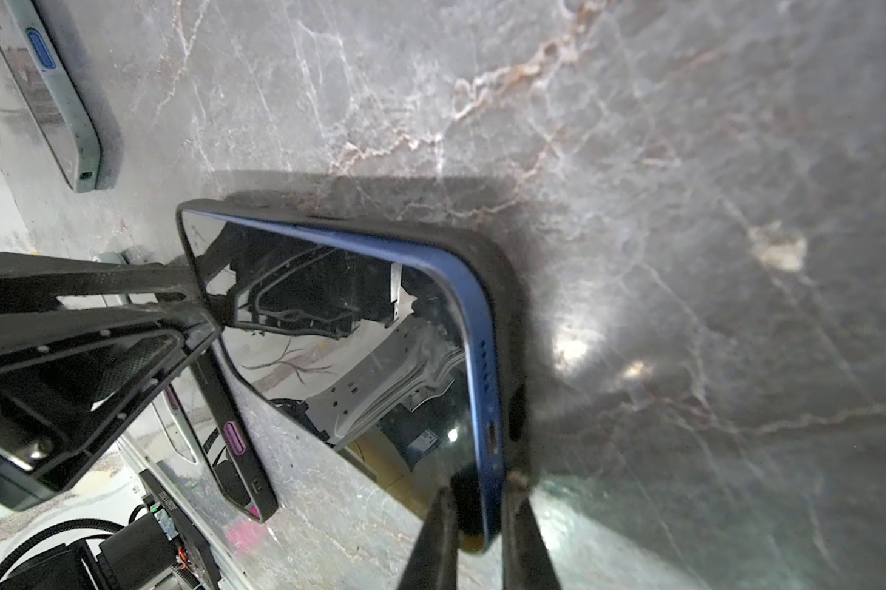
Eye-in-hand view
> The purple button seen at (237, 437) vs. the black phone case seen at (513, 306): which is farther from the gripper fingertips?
The purple button.
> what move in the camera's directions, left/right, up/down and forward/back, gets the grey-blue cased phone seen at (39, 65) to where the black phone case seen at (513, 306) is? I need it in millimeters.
241 mm to the right / 110 mm down / 131 mm back.
